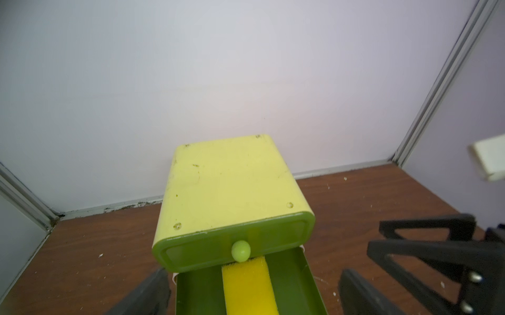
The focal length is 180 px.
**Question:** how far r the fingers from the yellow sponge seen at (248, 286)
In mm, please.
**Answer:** 189 millimeters

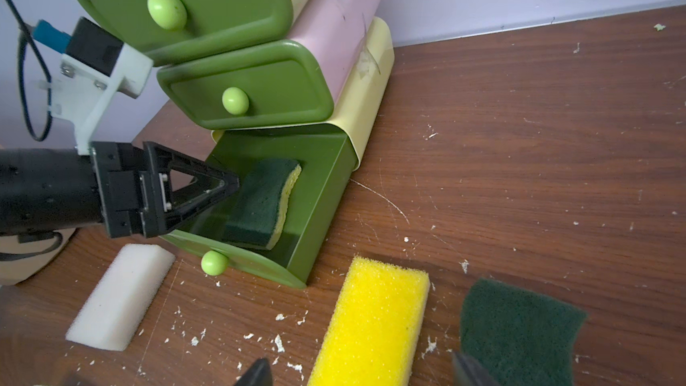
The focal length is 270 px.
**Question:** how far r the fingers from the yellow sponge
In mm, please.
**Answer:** 122 millimeters

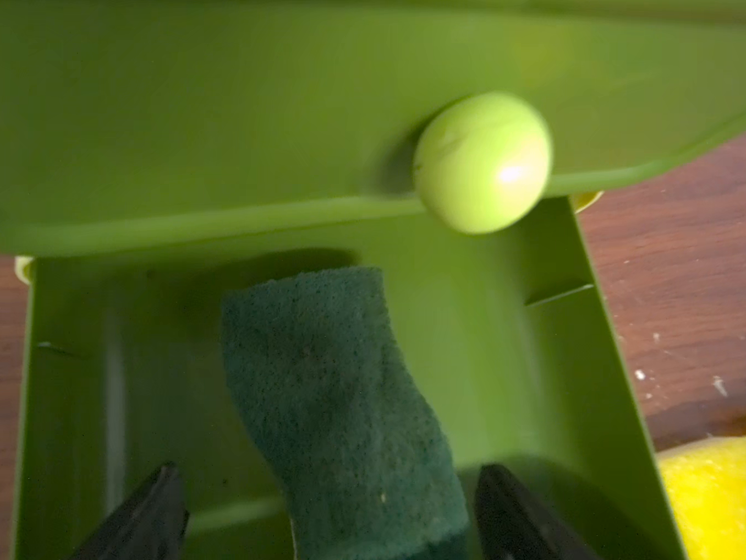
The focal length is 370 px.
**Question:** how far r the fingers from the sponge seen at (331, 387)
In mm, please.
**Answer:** 30 millimeters

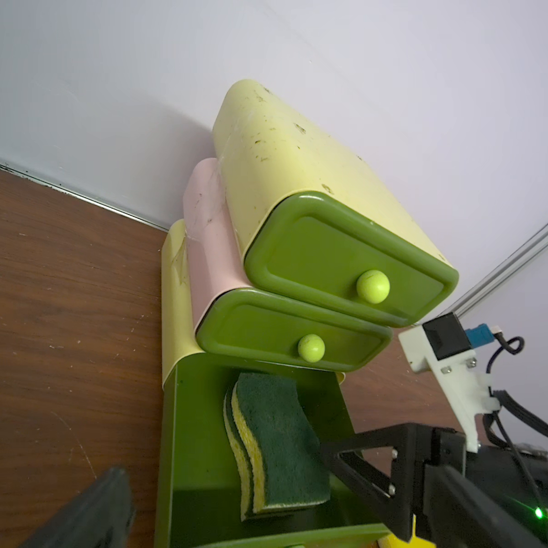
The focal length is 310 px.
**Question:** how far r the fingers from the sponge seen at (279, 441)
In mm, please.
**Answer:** 193 millimeters

